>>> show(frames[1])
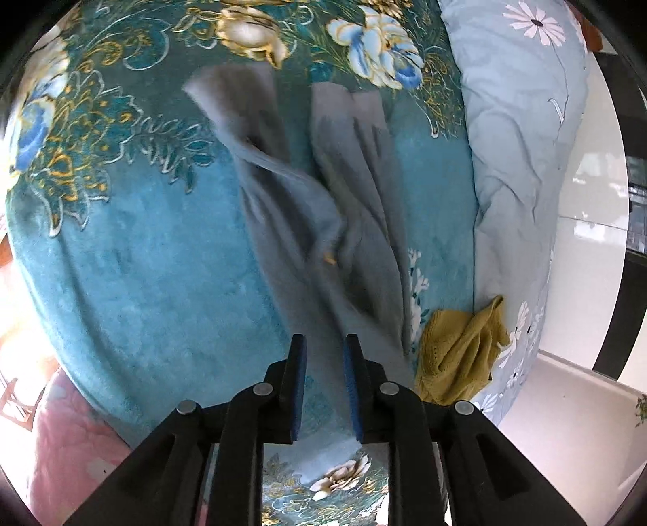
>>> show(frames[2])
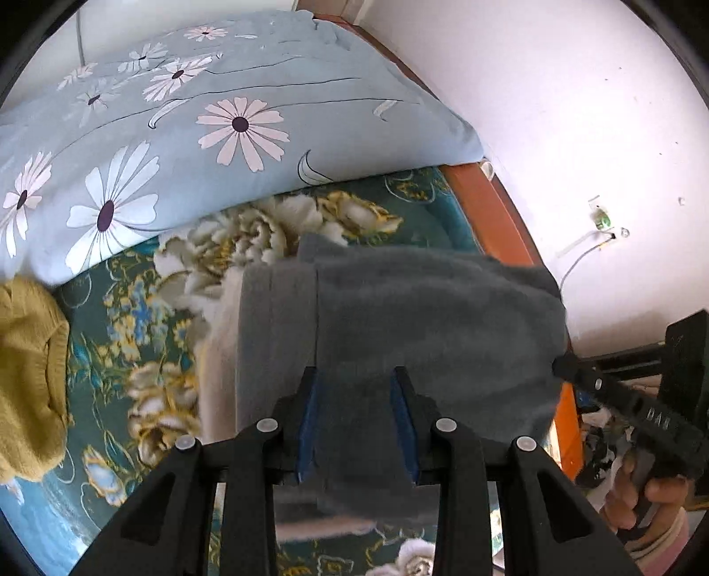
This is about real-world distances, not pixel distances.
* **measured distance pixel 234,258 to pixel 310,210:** 12.5 cm.
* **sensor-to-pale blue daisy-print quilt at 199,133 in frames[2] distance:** 29.3 cm.
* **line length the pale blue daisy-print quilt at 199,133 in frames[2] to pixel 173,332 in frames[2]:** 28.2 cm.
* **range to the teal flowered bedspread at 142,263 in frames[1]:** 19.6 cm.
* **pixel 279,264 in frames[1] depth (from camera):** 25.6 cm.
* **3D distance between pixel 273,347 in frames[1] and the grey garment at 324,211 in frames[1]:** 16.5 cm.
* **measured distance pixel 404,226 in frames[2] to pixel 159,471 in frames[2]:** 40.6 cm.
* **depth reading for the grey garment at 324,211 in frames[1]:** 25.7 cm.
